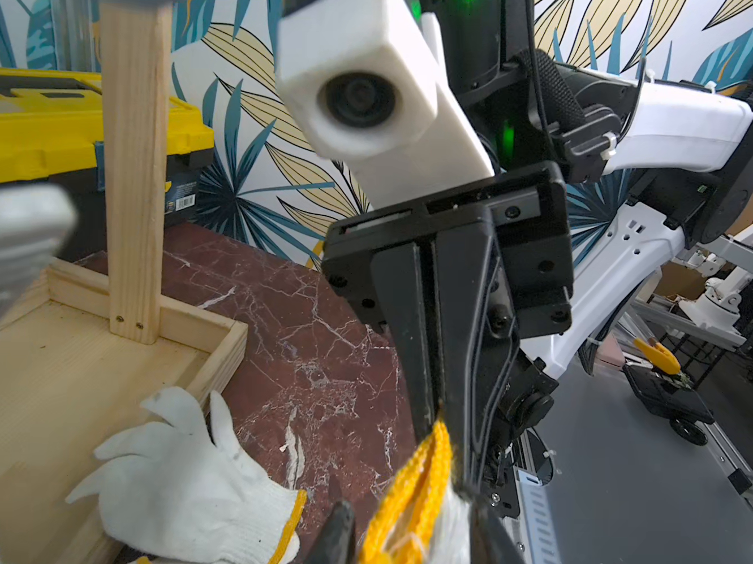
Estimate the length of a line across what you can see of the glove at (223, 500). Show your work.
Actual span ≈ 17.3 cm
Edge pixels: (114, 436), (290, 540)
Span in pixels = √((290 - 114)² + (540 - 436)²) = 204 px
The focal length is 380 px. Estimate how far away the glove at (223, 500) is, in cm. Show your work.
Distance = focal length · actual span / span in pixels = 380 · 17.3 / 204 = 32.2 cm
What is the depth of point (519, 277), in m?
0.17
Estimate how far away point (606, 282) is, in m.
0.41
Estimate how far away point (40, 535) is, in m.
0.28
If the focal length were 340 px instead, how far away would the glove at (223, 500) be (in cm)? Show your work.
Distance = focal length · actual span / span in pixels = 340 · 17.3 / 204 = 28.8 cm
